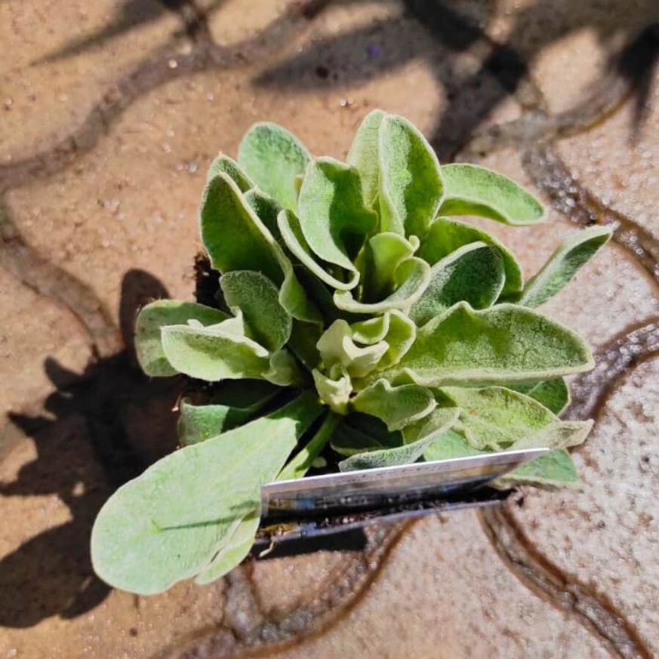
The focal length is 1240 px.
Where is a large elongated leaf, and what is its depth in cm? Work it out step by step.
Pixel: (193, 502)
Opposite edges: (100, 577), (315, 402)
Apparent span = √((315 − 100)² + (577 − 402)²) = 277 px
Physical span ≈ 8.3 cm
Depth = focal length × physical span ÷ apparent span = 1240 × 8.3 ÷ 277 = 37.2 cm
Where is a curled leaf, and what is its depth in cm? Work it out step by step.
Pixel: (408, 178)
Opposite edges: (400, 118), (414, 234)
Apparent span = √((414 − 400)² + (234 − 118)²) = 117 px
Physical span ≈ 3.5 cm
Depth = focal length × physical span ÷ apparent span = 1240 × 3.5 ÷ 117 = 37.1 cm
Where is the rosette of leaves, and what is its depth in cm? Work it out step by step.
Pixel: (344, 340)
Opposite edges: (91, 540), (537, 201)
Apparent span = √((537 − 91)² + (540 − 201)²) = 560 px
Physical span ≈ 17.2 cm
Depth = focal length × physical span ÷ apparent span = 1240 × 17.2 ÷ 560 = 38.1 cm
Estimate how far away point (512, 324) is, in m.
0.36
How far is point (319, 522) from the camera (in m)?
0.46
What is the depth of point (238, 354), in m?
0.38
